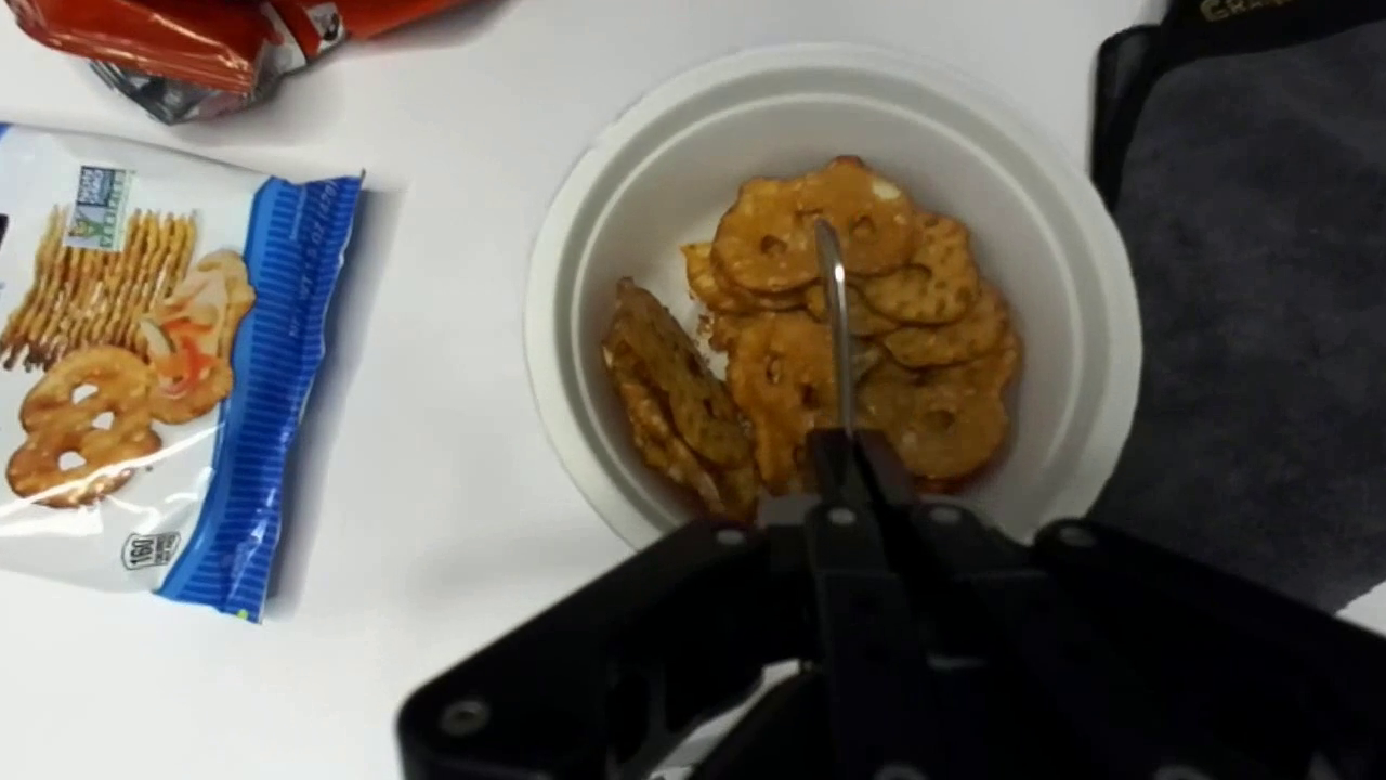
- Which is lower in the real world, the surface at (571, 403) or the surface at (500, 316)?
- the surface at (500, 316)
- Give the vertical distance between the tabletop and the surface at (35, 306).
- 2.3 centimeters
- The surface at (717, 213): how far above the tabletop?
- 2.9 centimeters
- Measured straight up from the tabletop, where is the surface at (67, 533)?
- 2.7 centimeters
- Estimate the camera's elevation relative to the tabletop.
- 24.7 centimeters
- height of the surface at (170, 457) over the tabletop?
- 2.5 centimeters
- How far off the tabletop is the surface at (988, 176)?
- 5.5 centimeters
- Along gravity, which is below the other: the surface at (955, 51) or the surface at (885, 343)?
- the surface at (955, 51)
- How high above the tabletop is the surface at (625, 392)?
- 3.5 centimeters
